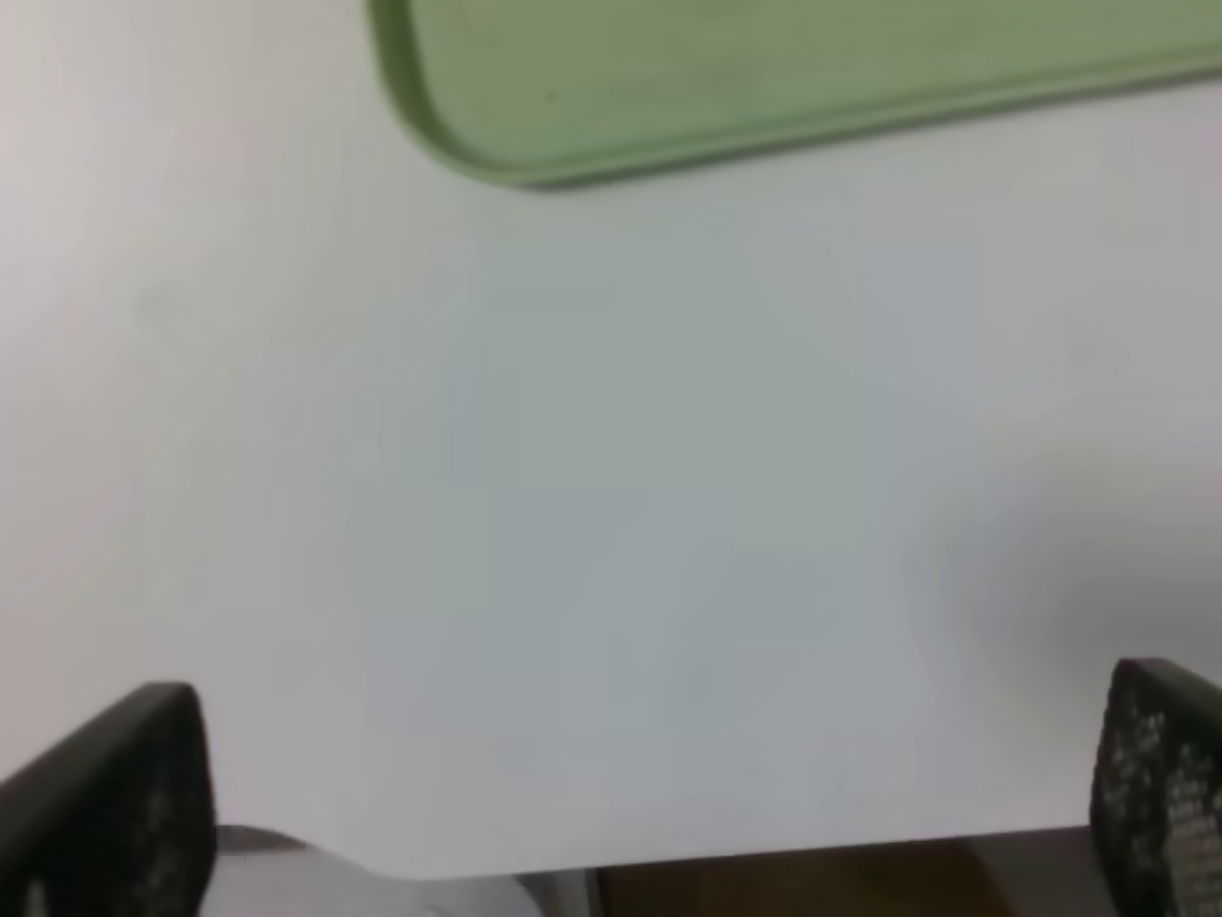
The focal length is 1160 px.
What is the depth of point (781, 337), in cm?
31.7
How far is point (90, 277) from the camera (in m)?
0.324
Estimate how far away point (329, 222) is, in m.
0.316
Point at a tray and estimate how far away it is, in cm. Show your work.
Location: (520, 90)
Edges: (390, 91), (1075, 91)
Apparent size = 1075 - 390 = 685 px
Real size: about 17.5 cm
Depth = focal length * real size / apparent size = 1160 * 17.5 / 685 = 29.6 cm
